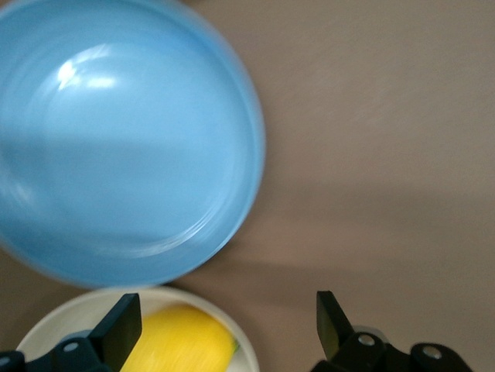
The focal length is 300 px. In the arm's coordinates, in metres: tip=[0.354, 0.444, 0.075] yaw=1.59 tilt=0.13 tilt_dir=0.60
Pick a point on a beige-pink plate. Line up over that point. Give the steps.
Beige-pink plate: at (73, 318)
Going straight down, the gripper lands at: (228, 240)
Offset right in the picture ≈ -0.129 m
Offset up in the picture ≈ -0.064 m
Picture right, in the arm's axes = (cos(yaw), sin(yaw)) = (cos(1.59), sin(1.59)) = (-0.019, 1.000)
Picture up, in the arm's axes = (-sin(yaw), cos(yaw)) = (-1.000, -0.019)
Move = offset right × picture right + offset up × picture up = -0.129 × (-0.019, 1.000) + (-0.064) × (-1.000, -0.019) = (0.066, -0.128) m
Goal = tip + move = (0.354, 0.444) + (0.066, -0.128) = (0.420, 0.316) m
Length of the move = √(0.066² + (-0.128)²) = 0.144 m
Lined up before the move (within 0.02 m)? 0.144 ≥ 0.02, so no
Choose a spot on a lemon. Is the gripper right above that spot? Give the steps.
Lemon: at (179, 341)
Going straight down, the gripper lands at: (228, 240)
Offset right in the picture ≈ -0.035 m
Offset up in the picture ≈ -0.052 m
Picture right, in the arm's axes = (cos(yaw), sin(yaw)) = (cos(1.59), sin(1.59)) = (-0.019, 1.000)
Picture up, in the arm's axes = (-sin(yaw), cos(yaw)) = (-1.000, -0.019)
Move = offset right × picture right + offset up × picture up = -0.035 × (-0.019, 1.000) + (-0.052) × (-1.000, -0.019) = (0.053, -0.034) m
Goal = tip + move = (0.354, 0.444) + (0.053, -0.034) = (0.407, 0.410) m
Length of the move = √(0.053² + (-0.034)²) = 0.063 m
Lined up (within 0.02 m)? 0.063 ≥ 0.02, so no
